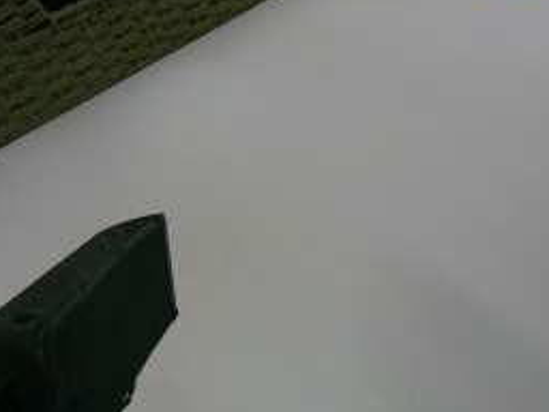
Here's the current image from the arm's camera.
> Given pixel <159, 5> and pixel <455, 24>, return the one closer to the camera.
pixel <455, 24>
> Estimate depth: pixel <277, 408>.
about 7.7 inches
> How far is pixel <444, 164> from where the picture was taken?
about 10.2 inches
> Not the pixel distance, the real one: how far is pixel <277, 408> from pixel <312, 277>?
about 2.5 inches
